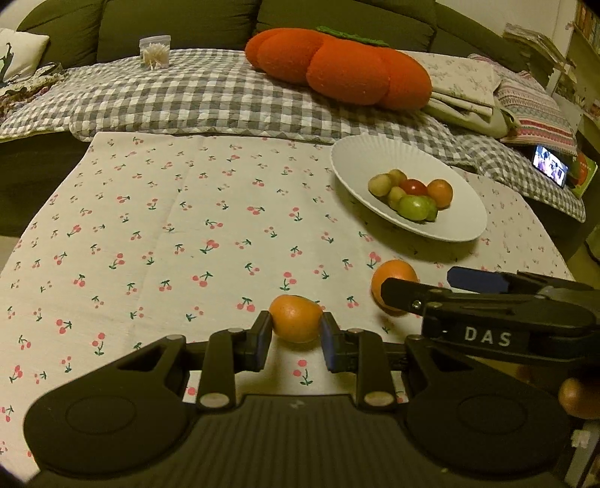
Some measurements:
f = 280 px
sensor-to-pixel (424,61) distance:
59 cm
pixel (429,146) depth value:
42 cm
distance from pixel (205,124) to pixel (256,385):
35 cm
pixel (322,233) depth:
27 cm
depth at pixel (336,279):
24 cm
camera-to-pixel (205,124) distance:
36 cm
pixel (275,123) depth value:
38 cm
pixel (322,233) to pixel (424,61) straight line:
69 cm
